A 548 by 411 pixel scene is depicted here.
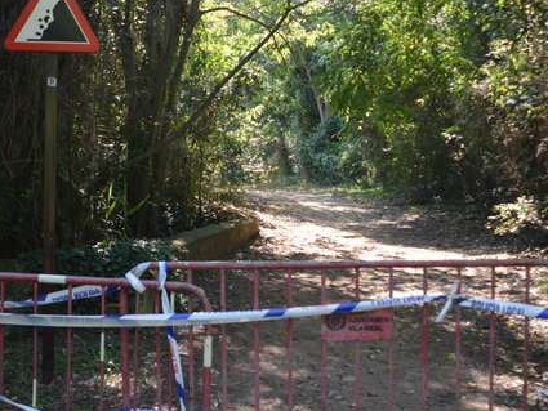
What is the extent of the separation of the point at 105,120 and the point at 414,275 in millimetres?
4616

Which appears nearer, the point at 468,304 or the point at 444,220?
the point at 468,304

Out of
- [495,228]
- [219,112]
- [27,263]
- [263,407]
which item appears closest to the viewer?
[263,407]

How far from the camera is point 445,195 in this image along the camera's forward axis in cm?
2198

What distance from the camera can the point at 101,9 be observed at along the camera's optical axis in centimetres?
887

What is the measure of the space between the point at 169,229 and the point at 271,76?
4.21 m

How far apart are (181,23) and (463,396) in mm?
6081

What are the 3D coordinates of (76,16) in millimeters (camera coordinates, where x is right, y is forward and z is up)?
(-1474, 6125, 1416)

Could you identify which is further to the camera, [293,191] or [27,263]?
[293,191]

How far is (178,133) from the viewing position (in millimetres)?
10351

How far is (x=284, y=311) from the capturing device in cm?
497

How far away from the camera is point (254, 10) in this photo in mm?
12918

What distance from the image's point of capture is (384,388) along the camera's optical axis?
22.4 ft

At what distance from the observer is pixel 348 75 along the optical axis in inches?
557

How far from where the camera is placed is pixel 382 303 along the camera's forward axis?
5.08 meters

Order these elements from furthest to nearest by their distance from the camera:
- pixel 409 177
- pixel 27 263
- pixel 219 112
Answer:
pixel 409 177 > pixel 219 112 > pixel 27 263

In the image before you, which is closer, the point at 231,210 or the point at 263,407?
the point at 263,407

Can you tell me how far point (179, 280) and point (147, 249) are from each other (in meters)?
0.51

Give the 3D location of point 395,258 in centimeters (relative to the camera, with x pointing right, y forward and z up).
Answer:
(191, 1319, -83)

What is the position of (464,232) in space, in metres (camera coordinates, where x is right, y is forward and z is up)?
(3.90, 17.16, -0.55)

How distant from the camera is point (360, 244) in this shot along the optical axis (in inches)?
607

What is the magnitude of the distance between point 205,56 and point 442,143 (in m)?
9.83

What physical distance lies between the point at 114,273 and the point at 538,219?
8021 millimetres
